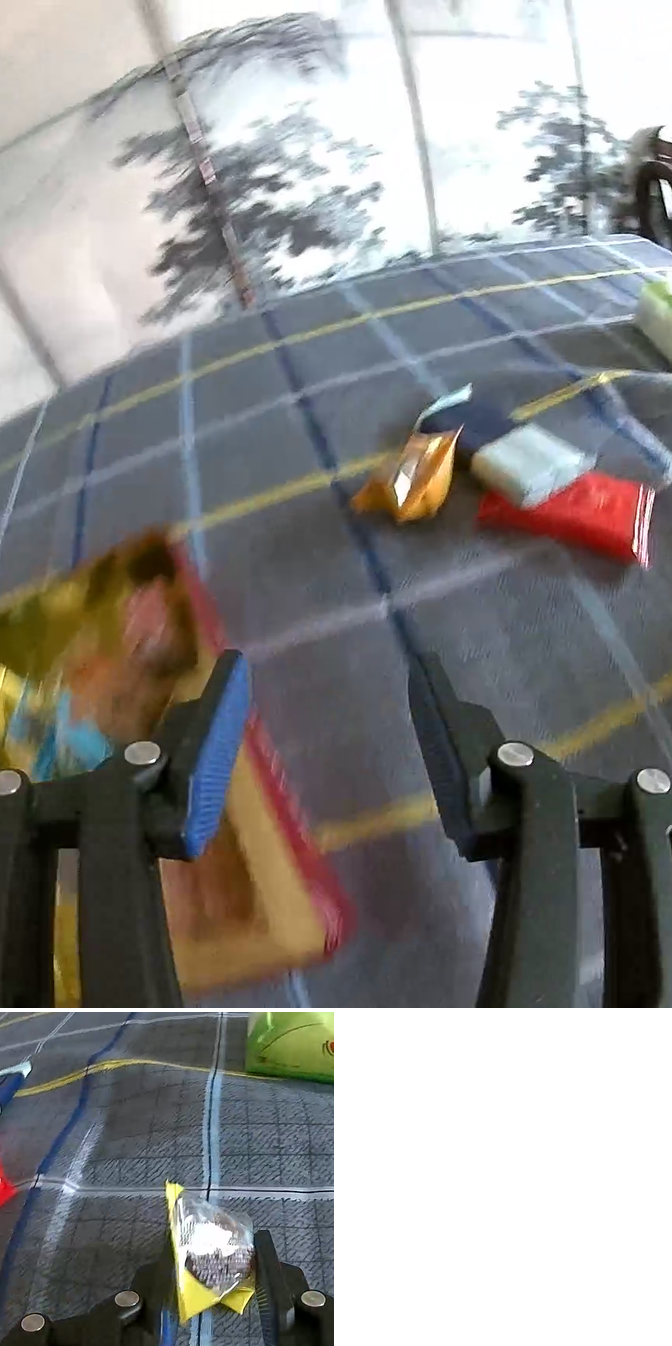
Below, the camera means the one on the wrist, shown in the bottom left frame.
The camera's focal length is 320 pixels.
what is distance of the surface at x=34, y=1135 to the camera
21.5 cm
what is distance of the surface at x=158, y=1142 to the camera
17.7 cm
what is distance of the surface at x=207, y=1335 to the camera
11.7 cm
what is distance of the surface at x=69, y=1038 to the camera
31.8 cm
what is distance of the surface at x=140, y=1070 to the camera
21.3 cm
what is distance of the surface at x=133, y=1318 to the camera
7.3 cm
